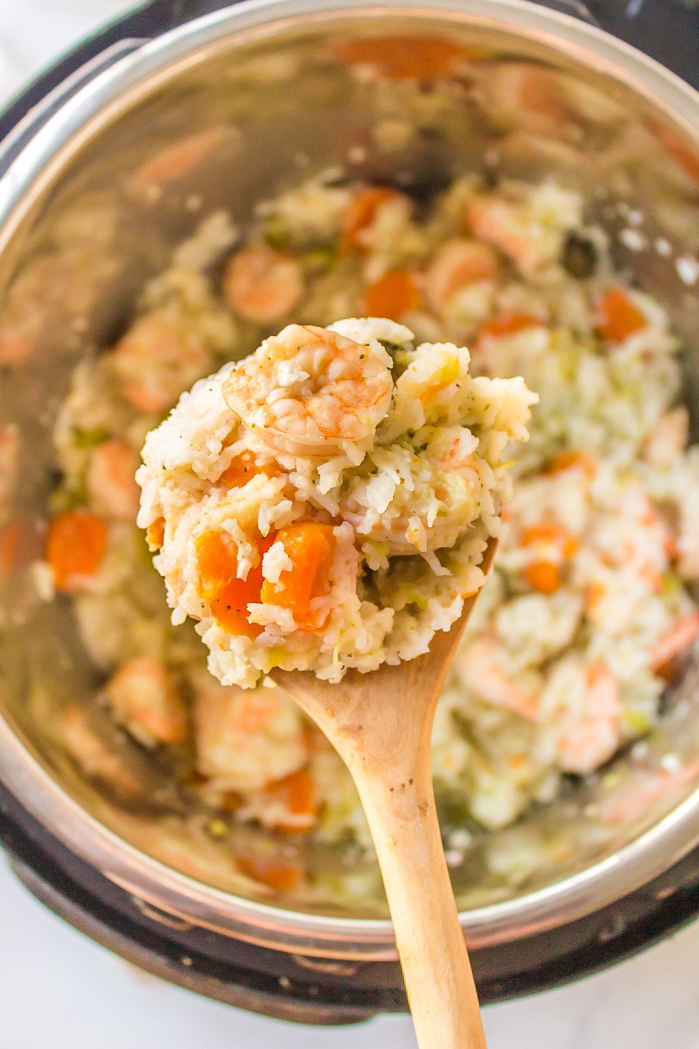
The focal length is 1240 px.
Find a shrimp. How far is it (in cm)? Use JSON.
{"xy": [311, 389], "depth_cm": 24.3}
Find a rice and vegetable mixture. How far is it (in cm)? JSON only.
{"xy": [328, 497], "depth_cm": 24.6}
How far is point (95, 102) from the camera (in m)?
0.32
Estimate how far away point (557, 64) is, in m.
0.32
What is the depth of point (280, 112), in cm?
35.9
